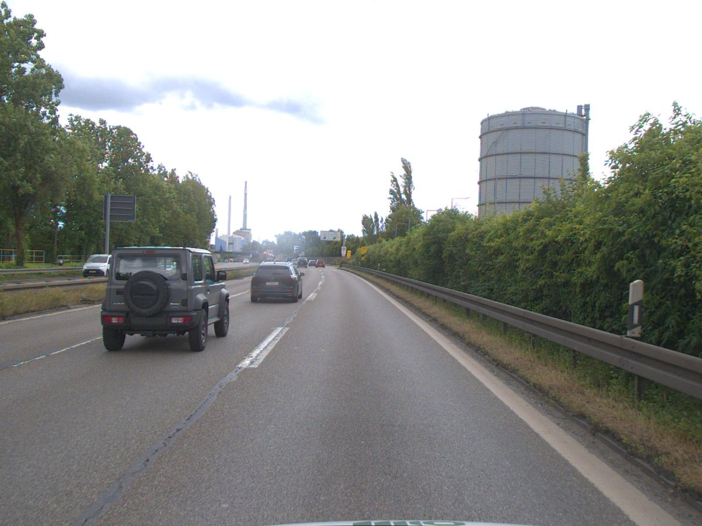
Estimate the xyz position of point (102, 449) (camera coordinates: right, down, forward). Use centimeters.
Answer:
(-204, 146, 588)

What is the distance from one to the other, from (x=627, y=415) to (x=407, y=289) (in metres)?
26.4

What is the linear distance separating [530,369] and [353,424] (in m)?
3.56

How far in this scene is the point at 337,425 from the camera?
6.73 metres

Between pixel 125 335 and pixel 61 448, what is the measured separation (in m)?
5.24

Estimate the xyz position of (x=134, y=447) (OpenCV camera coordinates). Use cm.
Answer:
(-179, 146, 594)

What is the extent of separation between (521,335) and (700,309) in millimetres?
4996

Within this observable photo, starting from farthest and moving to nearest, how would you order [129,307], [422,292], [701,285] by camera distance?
[422,292]
[129,307]
[701,285]

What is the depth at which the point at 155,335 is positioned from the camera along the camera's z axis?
427 inches

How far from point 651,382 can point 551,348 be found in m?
2.78

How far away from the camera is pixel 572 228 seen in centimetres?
1014

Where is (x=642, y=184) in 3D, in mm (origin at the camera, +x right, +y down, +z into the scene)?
(3317, -852, 7963)

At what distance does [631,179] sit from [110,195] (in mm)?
69492

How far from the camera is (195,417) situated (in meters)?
7.06

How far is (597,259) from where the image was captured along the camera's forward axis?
29.6ft

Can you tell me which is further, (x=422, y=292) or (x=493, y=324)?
(x=422, y=292)

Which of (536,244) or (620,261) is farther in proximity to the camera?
(536,244)

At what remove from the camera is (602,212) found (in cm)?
957

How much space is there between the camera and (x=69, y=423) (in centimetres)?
678

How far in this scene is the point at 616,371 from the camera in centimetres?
857

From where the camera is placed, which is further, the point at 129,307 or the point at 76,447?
the point at 129,307

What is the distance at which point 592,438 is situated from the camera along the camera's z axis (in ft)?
20.5

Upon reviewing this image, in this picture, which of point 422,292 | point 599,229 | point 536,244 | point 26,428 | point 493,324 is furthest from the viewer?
point 422,292
